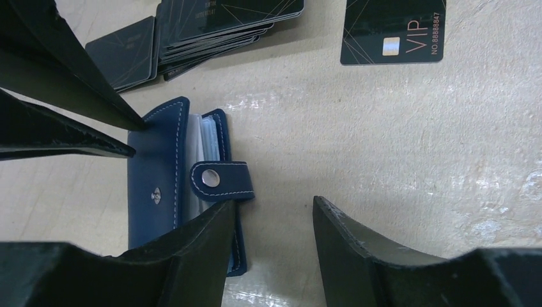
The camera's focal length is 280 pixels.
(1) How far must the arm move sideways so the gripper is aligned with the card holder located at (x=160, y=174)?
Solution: Left 59 mm.
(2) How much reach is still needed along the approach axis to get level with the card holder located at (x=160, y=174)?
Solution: 11 mm.
